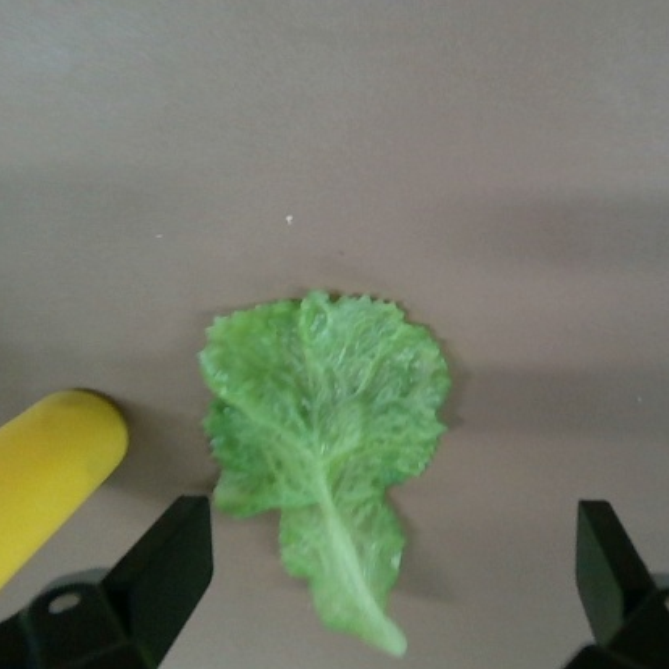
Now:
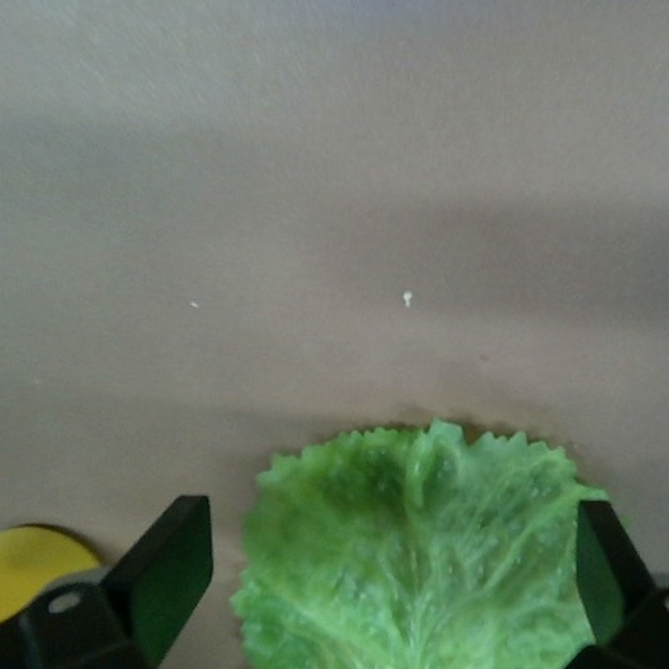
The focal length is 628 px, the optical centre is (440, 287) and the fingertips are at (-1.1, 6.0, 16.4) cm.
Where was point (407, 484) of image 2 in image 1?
[299, 331]
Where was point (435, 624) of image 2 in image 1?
[327, 417]
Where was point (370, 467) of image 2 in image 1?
[276, 325]
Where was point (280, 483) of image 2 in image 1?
[220, 335]
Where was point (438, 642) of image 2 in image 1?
[329, 426]
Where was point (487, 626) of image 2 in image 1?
[356, 412]
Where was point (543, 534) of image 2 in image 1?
[388, 357]
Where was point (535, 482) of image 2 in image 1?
[380, 325]
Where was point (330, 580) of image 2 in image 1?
[257, 391]
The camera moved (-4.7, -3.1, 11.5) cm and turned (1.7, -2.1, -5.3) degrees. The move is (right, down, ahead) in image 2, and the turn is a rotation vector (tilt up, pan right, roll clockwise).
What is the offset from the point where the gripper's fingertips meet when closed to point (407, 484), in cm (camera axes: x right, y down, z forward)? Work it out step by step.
In image 1: (299, 331)
Lens distortion: small
Corrected for the turn = (299, 331) rotated by (-1.7, 2.1, 5.3) degrees = (318, 337)
Disparity in y = 337 - 484 = -147 px
Pixels from centre = 337 - 287 = 50 px
Depth = (focal length * move down - pixels from centre * move ahead) / disparity = (628 * (-3.1) - 50 * 11.5) / (-147) = (-1946.8 - 575) / (-147) = -2521.8 / (-147) = 17.2 cm
Right of the camera = (x - centre x) * depth / focal length = (407 - 440) * 17.2 / 628 = -0.9 cm
Down from the camera = (y - centre y) * depth / focal length = (484 - 287) * 17.2 / 628 = 5.4 cm
Offset = (right, down, depth) - fingertips = (-0.9, 5.4, 17.2) - (-1.1, 6.0, 16.4) = (0.2, -0.6, 0.8) cm
Between the fingers? maybe
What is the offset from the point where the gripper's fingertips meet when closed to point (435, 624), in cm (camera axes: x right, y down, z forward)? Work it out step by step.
In image 1: (327, 417)
Lens distortion: small
Corrected for the turn = (327, 417) rotated by (-1.7, 2.1, 5.3) degrees = (338, 426)
Disparity in y = 426 - 624 = -198 px
Pixels from centre = 426 - 287 = 139 px
Depth = (focal length * move down - pixels from centre * move ahead) / disparity = (628 * (-3.1) - 139 * 11.5) / (-198) = (-1946.8 - 1598.5) / (-198) = -3545.3 / (-198) = 17.9 cm
Right of the camera = (x - centre x) * depth / focal length = (435 - 440) * 17.9 / 628 = -0.1 cm
Down from the camera = (y - centre y) * depth / focal length = (624 - 287) * 17.9 / 628 = 9.6 cm
Offset = (right, down, depth) - fingertips = (-0.1, 9.6, 17.9) - (-1.1, 6.0, 16.4) = (1.0, 3.6, 1.5) cm
Between the fingers? no
